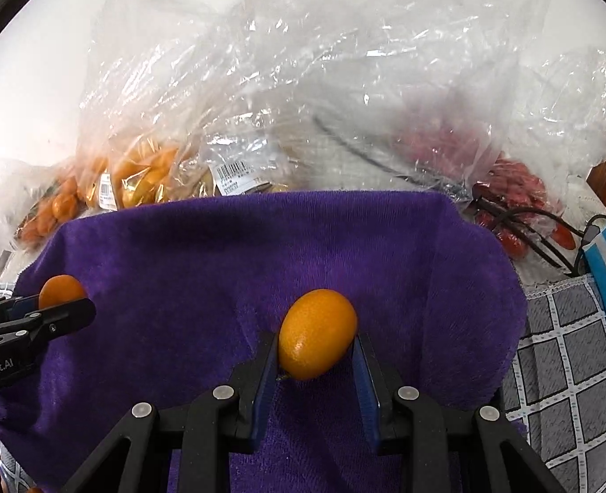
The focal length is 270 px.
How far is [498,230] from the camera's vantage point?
0.484 feet

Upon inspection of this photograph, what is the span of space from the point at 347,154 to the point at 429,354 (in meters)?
0.13

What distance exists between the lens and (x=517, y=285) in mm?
108

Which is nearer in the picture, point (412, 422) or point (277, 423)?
point (412, 422)

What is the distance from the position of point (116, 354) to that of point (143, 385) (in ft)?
0.11

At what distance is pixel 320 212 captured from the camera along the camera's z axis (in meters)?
0.15

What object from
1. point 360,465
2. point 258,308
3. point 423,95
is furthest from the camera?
point 258,308

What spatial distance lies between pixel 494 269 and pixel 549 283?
0.227 feet

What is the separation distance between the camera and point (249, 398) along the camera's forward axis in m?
0.07

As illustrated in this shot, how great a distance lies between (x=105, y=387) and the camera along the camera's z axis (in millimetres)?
122

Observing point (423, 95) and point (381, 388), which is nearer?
point (381, 388)

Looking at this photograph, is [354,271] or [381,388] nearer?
[381,388]

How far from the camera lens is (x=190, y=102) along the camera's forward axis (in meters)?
0.20

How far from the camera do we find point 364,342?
10.1 cm

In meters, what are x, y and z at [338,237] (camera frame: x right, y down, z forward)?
(0.020, -0.005, 0.156)

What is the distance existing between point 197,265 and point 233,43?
0.16 m

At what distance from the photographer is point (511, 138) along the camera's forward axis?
0.18m

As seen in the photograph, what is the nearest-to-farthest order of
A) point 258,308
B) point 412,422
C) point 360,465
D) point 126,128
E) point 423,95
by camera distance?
point 412,422 → point 360,465 → point 423,95 → point 258,308 → point 126,128

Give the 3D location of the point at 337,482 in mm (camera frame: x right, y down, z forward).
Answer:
(14, 100, 85)

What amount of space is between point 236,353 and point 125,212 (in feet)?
0.45

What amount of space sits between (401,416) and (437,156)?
0.15 metres

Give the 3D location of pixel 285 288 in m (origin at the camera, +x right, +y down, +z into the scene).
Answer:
(-0.010, 0.023, 0.152)

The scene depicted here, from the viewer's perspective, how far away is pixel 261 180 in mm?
186
